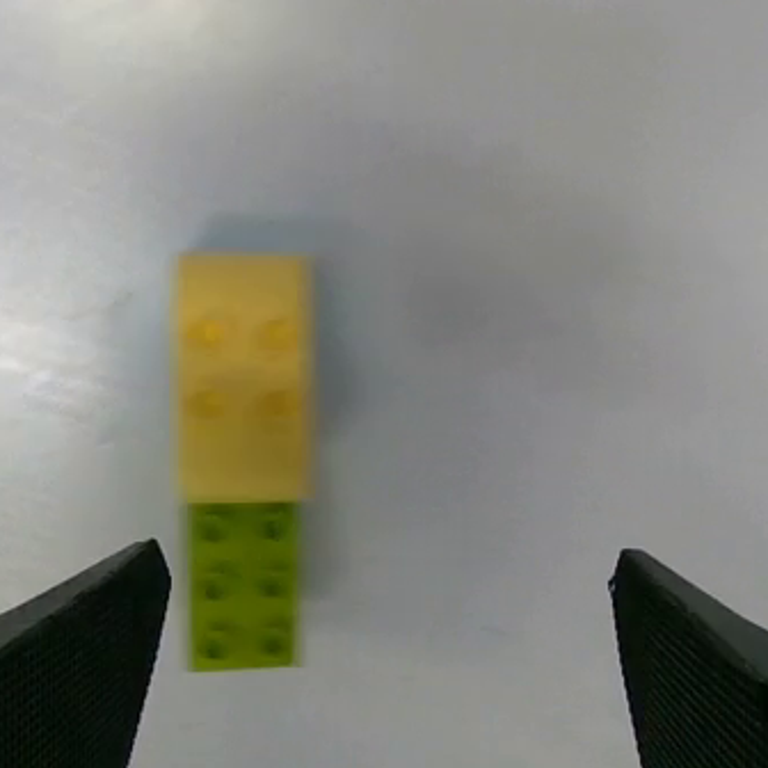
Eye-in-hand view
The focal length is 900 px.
Within the camera frame, is the green two-by-four studded plastic brick at [245, 545] situated up or down from the yellow brick at [245, 305]?
down
The camera is staying still. Which way should the yellow brick at [245, 305] move so it's centred from side to side in the photo?
right
Is the yellow brick at [245, 305] less broad than 1 cm?
no
